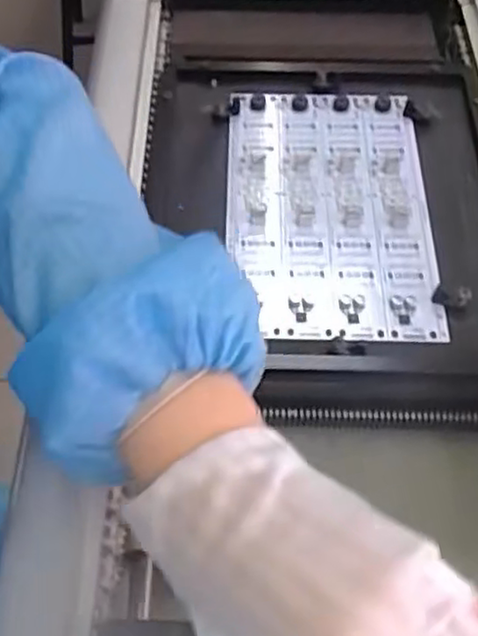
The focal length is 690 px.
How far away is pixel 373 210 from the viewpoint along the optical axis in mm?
453

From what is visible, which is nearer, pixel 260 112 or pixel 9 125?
pixel 9 125

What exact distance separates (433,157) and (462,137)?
26mm

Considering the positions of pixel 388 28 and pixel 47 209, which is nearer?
pixel 47 209

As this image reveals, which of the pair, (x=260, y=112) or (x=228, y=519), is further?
(x=260, y=112)

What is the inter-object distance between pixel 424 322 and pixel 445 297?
20 mm

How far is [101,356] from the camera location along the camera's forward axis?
234 mm

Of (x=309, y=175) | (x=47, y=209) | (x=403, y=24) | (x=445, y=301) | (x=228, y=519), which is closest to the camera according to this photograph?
(x=228, y=519)

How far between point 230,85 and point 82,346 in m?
0.346

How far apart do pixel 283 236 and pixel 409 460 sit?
0.165 metres

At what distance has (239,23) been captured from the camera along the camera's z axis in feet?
2.540

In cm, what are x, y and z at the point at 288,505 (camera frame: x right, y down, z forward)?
(1.7, 6.3, 23.1)

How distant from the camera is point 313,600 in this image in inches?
8.07

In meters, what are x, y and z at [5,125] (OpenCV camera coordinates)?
(-0.102, -0.084, 0.300)

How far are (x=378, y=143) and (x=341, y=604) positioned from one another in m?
0.362

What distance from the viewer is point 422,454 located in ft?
1.467

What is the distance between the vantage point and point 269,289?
418 millimetres

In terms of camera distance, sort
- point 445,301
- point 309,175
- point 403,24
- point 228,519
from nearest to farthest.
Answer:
1. point 228,519
2. point 445,301
3. point 309,175
4. point 403,24

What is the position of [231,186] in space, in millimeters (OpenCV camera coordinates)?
(-5, -90, 470)

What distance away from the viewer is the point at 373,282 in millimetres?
422

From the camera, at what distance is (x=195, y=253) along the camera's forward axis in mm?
260

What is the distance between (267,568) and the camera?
0.698 ft

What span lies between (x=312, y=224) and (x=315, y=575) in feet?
0.901
